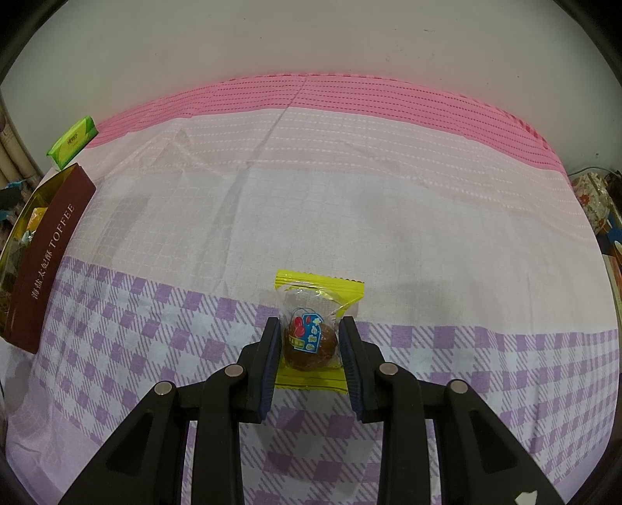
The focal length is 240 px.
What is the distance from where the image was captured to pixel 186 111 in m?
0.281

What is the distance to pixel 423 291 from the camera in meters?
0.132

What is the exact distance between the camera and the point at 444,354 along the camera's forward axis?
11.2 centimetres

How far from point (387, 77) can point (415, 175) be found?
0.896 feet

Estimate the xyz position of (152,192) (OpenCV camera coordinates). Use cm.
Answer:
(-15.4, -7.0, 18.9)

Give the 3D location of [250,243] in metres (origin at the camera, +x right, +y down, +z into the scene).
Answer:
(-0.039, -0.014, 0.153)

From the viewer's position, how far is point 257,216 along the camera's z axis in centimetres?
16.4

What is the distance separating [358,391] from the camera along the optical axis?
0.071m

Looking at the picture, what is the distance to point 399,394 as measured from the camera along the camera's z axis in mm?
63

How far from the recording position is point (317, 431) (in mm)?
97

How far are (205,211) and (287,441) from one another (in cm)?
16.5

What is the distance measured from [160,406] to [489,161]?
34.5 cm

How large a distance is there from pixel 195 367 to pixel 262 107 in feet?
0.987

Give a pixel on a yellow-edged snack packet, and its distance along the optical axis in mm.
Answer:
[311,334], 104 mm

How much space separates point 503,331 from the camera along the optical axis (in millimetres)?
114

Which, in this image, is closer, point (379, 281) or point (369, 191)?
point (379, 281)

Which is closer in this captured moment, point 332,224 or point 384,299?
point 384,299

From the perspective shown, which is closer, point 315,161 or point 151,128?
point 315,161
